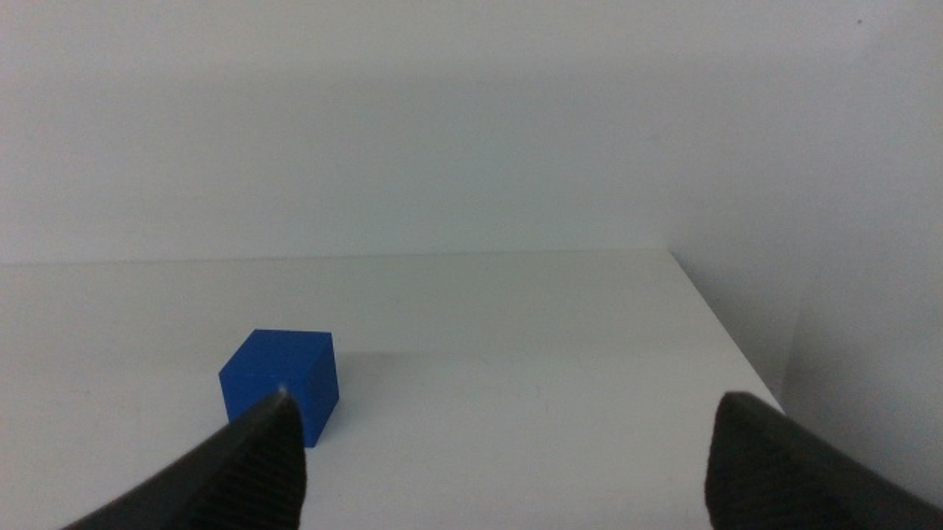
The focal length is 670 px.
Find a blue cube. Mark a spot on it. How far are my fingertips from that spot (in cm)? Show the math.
Where the fingertips would meet: pixel (508, 441), depth ≈ 11.9 cm
Blue cube: pixel (280, 359), depth ≈ 39.3 cm
Forward = object depth - fingertip depth = 39.3 - 11.9 = 27.4 cm
Right of the fingertips ≈ -11.9 cm
Down from the fingertips ≈ 2.5 cm
Distance = √(forward² + right² + down²) = √(27.4² + (-11.9)² + 2.5²) = 30.0 cm
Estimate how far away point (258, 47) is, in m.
0.58
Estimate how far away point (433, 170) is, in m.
0.63
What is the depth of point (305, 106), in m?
0.60
